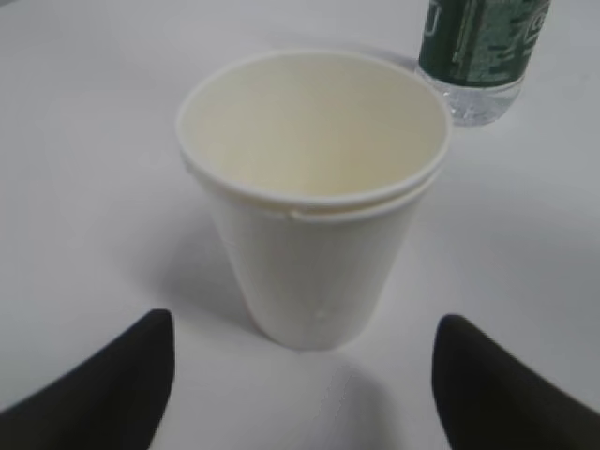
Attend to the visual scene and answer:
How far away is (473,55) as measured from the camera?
229 mm

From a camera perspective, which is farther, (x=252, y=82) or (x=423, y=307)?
(x=423, y=307)

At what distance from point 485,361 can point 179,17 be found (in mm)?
368

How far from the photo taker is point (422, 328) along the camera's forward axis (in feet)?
0.564

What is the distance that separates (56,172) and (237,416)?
160 mm

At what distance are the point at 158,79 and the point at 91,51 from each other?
0.071m

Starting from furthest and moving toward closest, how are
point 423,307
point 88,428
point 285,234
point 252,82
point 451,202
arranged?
point 451,202 → point 423,307 → point 252,82 → point 285,234 → point 88,428

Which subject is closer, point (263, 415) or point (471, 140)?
point (263, 415)

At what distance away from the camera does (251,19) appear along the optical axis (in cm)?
37.1

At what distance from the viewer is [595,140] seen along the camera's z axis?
25.0 centimetres

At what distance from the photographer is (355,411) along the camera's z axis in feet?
0.501

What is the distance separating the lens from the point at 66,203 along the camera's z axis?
221 millimetres

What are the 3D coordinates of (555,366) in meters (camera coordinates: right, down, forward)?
(0.088, 0.054, 0.161)

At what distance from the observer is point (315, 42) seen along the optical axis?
0.339 meters

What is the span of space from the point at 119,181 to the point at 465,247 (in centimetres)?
16.7

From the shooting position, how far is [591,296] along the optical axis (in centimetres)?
18.0

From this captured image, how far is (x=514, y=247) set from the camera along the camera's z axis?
0.647ft

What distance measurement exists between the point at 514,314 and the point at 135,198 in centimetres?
17.2

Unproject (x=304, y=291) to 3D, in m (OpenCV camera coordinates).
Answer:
(0.001, 0.024, 0.133)

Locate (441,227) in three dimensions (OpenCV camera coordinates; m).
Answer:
(0.063, 0.008, 0.207)

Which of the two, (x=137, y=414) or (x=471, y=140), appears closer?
(x=137, y=414)

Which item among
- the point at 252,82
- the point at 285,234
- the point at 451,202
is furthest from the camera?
the point at 451,202

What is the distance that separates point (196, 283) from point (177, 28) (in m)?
0.249
